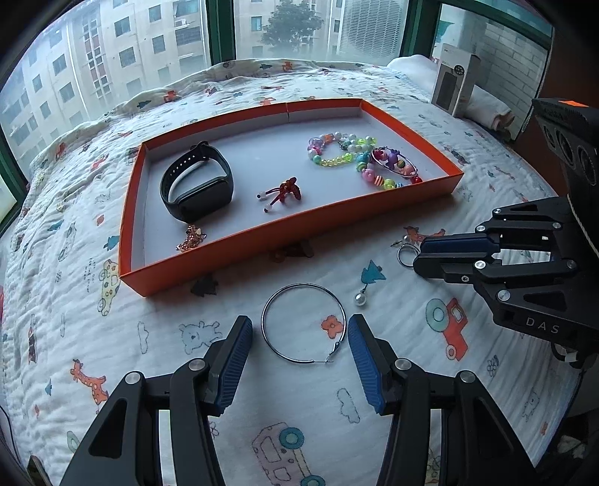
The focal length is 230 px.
### For this image, determine the depth of the surface at (351,109). Measure in inches. A rough figure will do.
I'd say 11 inches.

### Say the depth of the surface at (247,256). Measure in inches. A rough figure will do.
6 inches from the camera.

### Not the pixel distance, the real one: how far is the surface at (143,344) from the surface at (392,249) (inches)? A rough figure will do.
That's roughly 7 inches.

### Please estimate how far the surface at (247,256) lies from the surface at (176,182). Measure in inches. A rough figure will do.
That's roughly 5 inches.

### How far is the surface at (392,249) from where the picture was taken (inches)? A rough figure will do.
It's 6 inches away.

